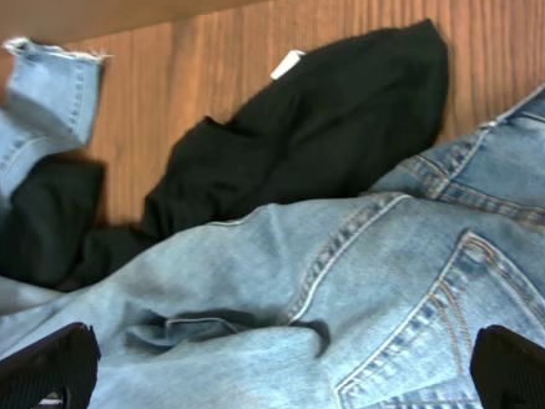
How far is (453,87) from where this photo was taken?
0.848 ft

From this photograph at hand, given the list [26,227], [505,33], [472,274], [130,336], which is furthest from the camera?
[26,227]

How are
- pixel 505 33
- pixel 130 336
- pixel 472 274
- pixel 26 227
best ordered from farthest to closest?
pixel 26 227, pixel 130 336, pixel 505 33, pixel 472 274

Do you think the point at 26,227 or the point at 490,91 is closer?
the point at 490,91

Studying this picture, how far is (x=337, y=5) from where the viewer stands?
293 mm

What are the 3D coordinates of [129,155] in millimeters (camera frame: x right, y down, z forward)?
(-134, -46, 383)

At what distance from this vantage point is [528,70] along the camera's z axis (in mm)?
239

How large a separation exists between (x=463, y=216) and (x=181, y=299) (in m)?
0.19

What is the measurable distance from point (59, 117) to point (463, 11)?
0.38 meters

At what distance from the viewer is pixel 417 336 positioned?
20.3 centimetres

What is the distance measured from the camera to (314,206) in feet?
0.79

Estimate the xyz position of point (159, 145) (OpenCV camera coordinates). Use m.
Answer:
(-0.102, -0.054, 0.367)

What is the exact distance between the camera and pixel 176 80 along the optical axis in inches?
14.12

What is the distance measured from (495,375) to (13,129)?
0.44 meters

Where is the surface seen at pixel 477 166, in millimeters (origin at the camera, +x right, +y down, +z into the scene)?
(110, -20, 213)

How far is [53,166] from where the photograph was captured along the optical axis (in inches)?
15.49

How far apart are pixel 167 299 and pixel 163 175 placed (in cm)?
10.4

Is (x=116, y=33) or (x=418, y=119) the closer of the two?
(x=418, y=119)

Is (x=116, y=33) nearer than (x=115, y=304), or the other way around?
(x=115, y=304)

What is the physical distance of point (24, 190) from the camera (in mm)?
384

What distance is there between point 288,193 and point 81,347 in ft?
0.69

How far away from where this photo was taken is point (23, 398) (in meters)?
0.07

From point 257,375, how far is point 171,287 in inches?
3.30
